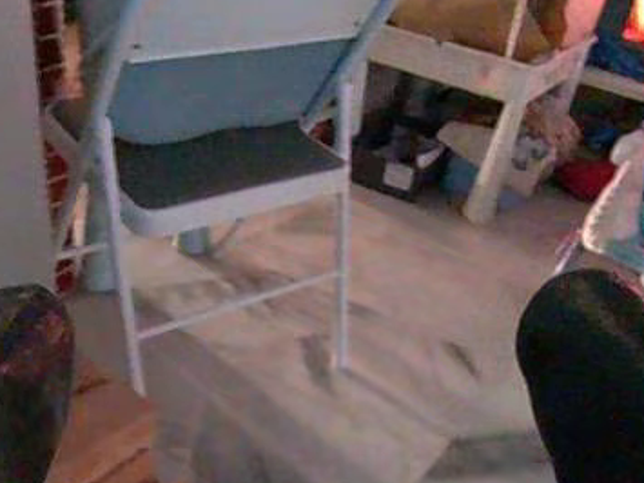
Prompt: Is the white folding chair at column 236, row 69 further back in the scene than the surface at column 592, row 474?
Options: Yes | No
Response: Yes

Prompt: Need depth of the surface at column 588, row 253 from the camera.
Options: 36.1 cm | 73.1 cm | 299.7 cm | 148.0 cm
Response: 148.0 cm

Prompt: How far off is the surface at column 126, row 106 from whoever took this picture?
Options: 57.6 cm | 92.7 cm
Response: 92.7 cm

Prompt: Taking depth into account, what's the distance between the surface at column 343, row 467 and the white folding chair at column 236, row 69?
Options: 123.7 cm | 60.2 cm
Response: 60.2 cm

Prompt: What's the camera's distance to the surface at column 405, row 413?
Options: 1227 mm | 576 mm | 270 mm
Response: 1227 mm

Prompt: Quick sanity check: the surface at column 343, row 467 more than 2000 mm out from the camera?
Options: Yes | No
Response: No

